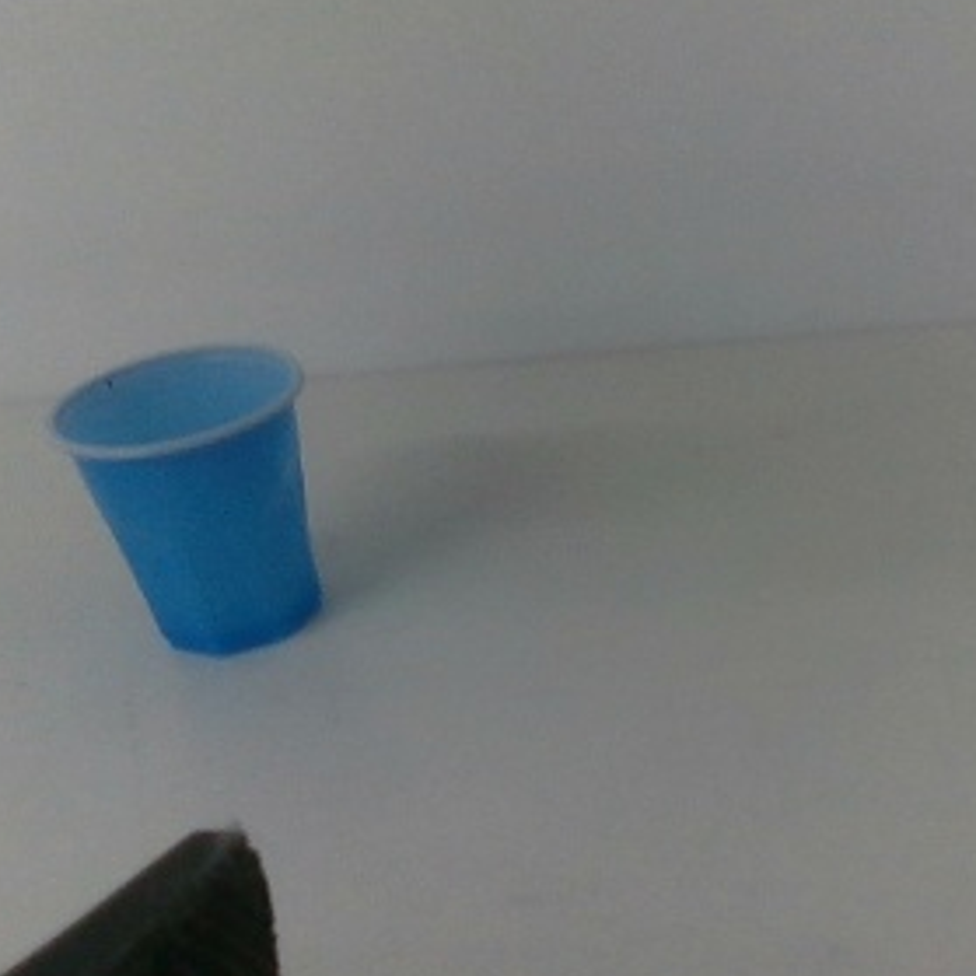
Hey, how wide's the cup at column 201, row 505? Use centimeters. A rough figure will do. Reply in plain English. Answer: To grasp the cup at column 201, row 505, the gripper must open about 6 cm.
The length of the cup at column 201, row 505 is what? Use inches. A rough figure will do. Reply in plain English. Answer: Lengthwise, the cup at column 201, row 505 comes in at around 4 in.
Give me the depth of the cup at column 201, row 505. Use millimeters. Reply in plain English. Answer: The camera is separated from the cup at column 201, row 505 by 442 mm.
